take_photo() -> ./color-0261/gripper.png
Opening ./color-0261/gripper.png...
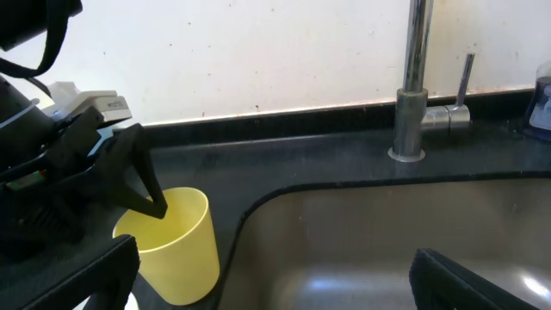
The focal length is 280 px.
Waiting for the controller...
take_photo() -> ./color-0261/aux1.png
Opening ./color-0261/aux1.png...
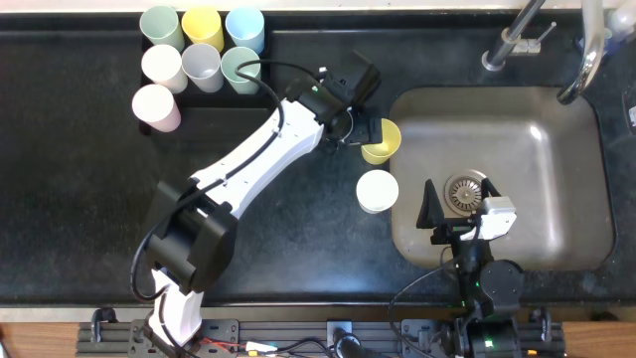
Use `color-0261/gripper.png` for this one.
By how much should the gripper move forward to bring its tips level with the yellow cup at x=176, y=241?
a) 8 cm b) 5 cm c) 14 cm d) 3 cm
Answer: a
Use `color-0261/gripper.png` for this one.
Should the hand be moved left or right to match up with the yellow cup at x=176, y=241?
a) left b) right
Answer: a
